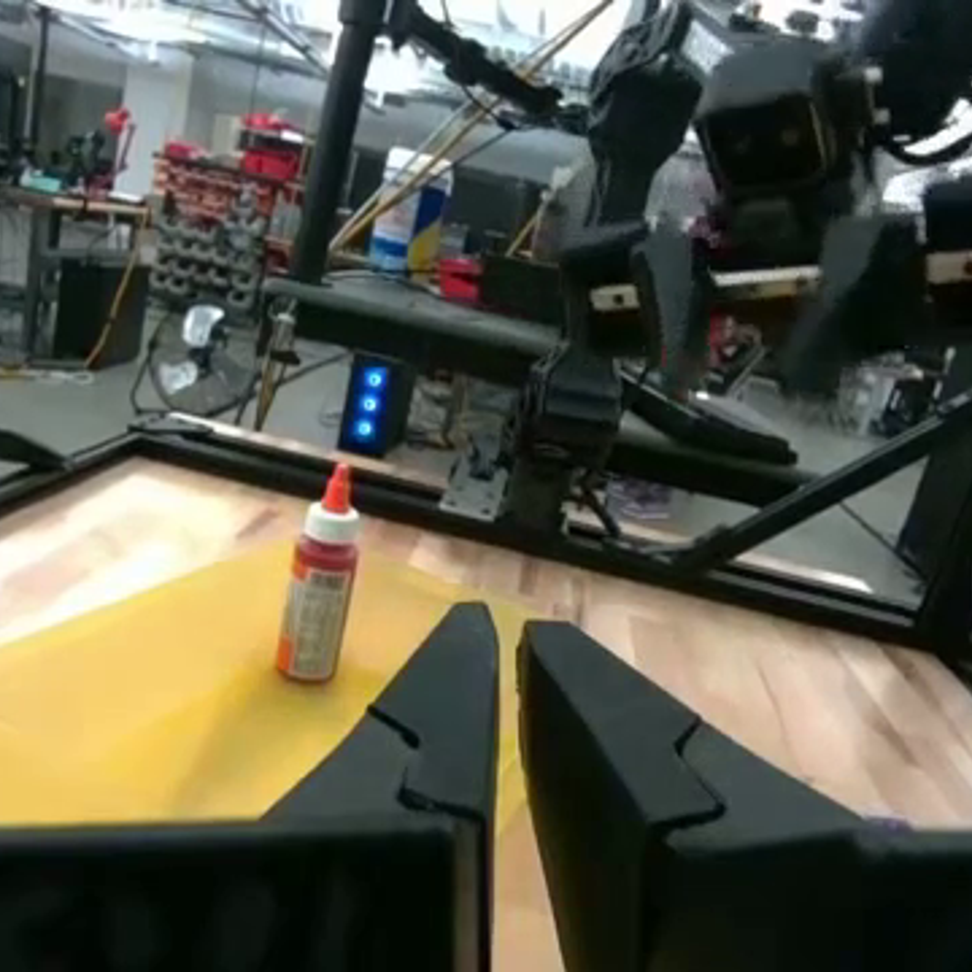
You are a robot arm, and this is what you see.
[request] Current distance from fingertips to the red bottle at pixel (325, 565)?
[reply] 37.8 centimetres
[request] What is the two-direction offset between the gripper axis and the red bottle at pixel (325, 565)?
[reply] left 7.3 centimetres / down 14.5 centimetres
